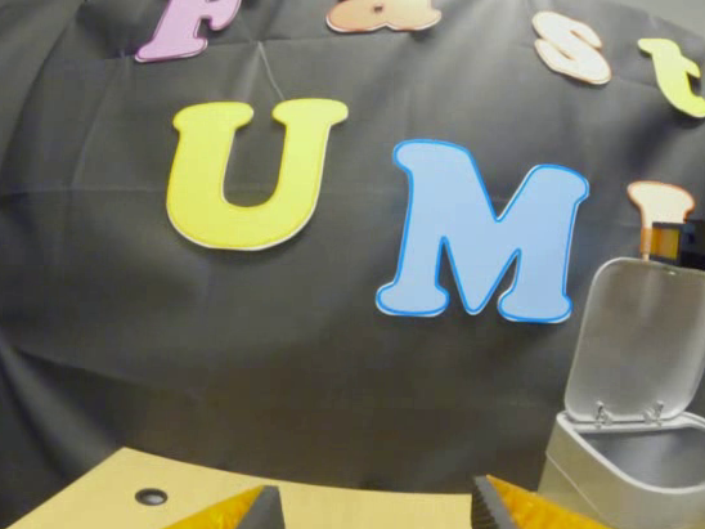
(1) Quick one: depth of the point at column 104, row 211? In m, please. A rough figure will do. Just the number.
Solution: 0.69
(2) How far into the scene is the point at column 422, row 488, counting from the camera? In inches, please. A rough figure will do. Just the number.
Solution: 26
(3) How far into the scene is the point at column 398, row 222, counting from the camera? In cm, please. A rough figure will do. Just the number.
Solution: 67
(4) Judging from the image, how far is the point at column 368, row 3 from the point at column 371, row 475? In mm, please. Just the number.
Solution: 1038
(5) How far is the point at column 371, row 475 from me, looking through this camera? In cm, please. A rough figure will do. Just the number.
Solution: 66
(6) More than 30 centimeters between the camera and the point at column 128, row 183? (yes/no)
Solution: yes
